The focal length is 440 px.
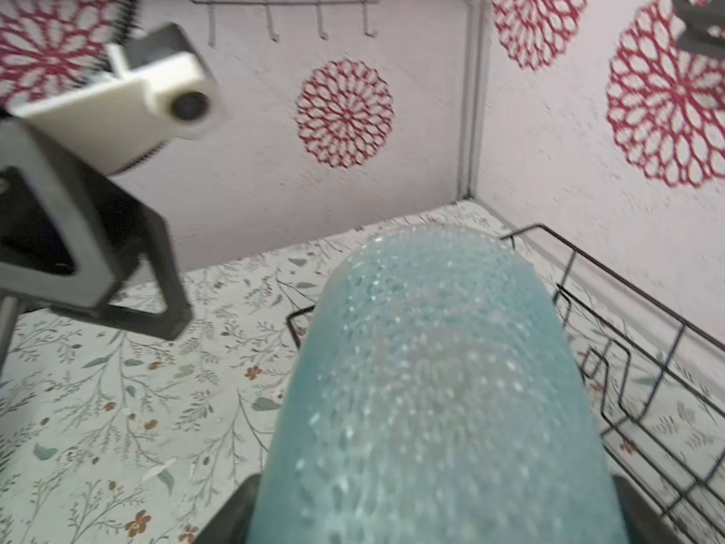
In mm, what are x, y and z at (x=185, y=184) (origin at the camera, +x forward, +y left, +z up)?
(717, 259, 127)

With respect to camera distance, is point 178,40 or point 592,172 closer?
point 178,40

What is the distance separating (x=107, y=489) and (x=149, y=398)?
0.314ft

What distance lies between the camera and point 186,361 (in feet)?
1.858

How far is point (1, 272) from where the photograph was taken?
196 mm

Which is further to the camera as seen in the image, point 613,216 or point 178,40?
point 613,216

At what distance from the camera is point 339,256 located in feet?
2.334

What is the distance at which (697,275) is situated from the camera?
47.5 centimetres

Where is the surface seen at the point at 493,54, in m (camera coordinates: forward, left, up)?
(0.729, -0.231, 0.359)

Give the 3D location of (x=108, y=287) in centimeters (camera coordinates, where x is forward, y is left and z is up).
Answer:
(19.2, 9.6, -0.5)

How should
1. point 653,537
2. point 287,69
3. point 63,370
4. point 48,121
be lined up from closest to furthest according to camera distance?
point 653,537 → point 48,121 → point 63,370 → point 287,69

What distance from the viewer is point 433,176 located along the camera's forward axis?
86.9cm

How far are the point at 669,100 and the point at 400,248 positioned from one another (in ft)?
1.748

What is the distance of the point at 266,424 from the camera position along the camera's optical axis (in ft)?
1.590

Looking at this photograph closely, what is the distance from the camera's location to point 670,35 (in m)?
0.435

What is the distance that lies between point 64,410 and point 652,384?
25.32 inches

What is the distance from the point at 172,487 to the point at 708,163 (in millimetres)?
630

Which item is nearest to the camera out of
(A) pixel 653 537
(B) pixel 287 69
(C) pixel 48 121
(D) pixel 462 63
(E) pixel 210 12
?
(A) pixel 653 537

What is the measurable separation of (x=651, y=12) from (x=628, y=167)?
0.175m

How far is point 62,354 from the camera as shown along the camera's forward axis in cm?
59.2

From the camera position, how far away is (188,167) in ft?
2.310

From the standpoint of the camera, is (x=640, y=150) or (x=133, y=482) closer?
(x=133, y=482)

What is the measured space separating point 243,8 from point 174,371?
0.449m
